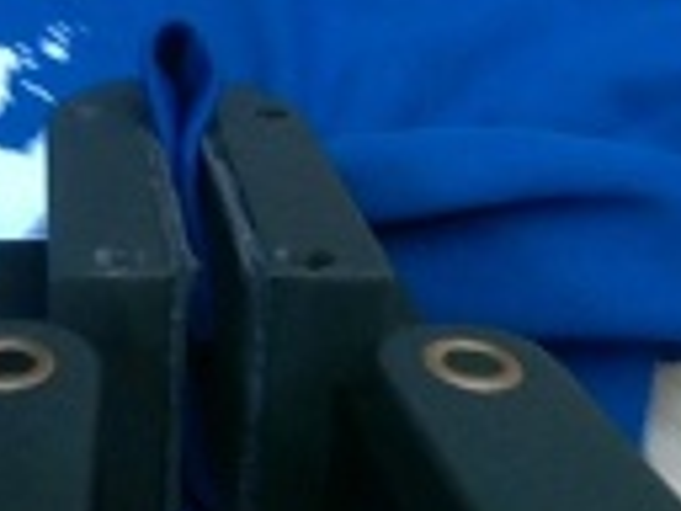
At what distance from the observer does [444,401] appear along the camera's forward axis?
0.07 metres

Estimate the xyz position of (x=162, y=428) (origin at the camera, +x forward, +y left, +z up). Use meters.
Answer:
(0.077, 0.012, -0.011)

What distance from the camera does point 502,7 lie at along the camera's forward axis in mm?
162

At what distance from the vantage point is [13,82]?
0.504 feet

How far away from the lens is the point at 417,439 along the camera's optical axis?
0.223 ft

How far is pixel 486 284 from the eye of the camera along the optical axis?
0.12 metres

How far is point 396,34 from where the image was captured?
16.1 centimetres

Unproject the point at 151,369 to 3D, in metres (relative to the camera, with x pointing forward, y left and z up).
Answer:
(0.076, 0.012, -0.007)

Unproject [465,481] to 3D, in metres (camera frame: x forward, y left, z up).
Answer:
(0.064, -0.006, -0.011)

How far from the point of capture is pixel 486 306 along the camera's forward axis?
0.12 m

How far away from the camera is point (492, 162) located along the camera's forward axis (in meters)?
0.13

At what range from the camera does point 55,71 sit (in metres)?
0.15
